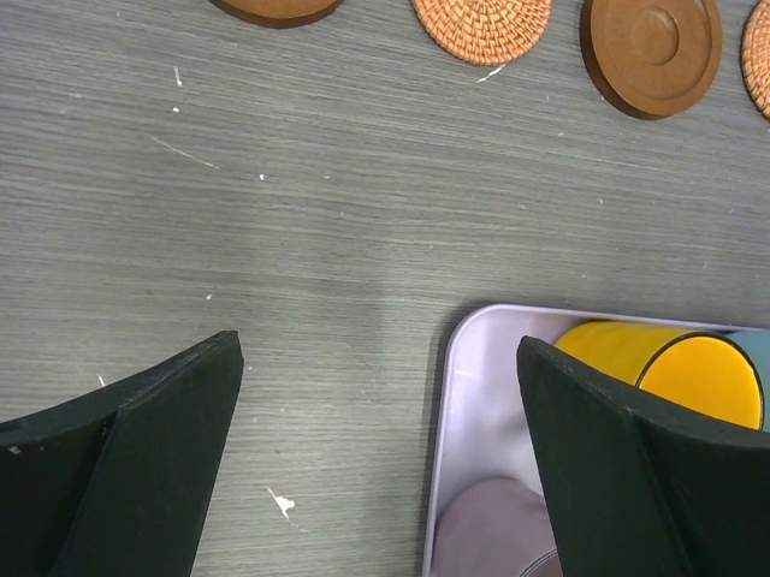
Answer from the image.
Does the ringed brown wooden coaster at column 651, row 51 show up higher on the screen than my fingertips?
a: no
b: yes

b: yes

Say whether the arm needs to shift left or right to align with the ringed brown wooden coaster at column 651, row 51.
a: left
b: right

b: right

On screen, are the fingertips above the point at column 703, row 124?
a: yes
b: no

b: no

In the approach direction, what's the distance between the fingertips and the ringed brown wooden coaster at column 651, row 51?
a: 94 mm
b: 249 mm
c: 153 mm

b: 249 mm

